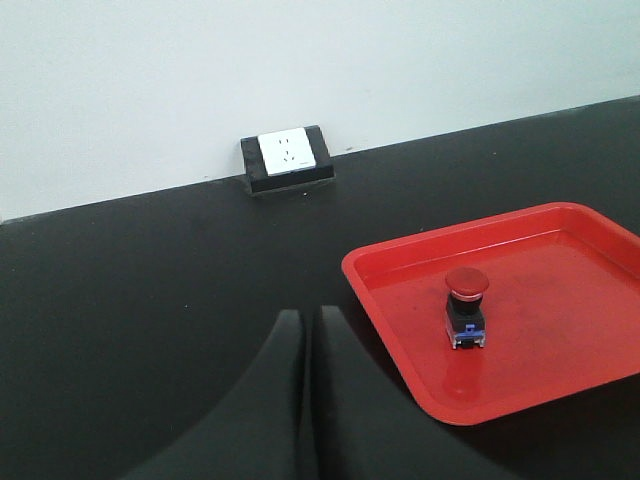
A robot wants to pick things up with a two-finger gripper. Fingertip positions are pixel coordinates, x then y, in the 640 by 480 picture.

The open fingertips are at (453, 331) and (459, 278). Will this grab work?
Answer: Yes

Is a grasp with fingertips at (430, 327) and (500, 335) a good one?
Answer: No

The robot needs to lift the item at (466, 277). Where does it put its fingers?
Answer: [[433, 300], [499, 307]]

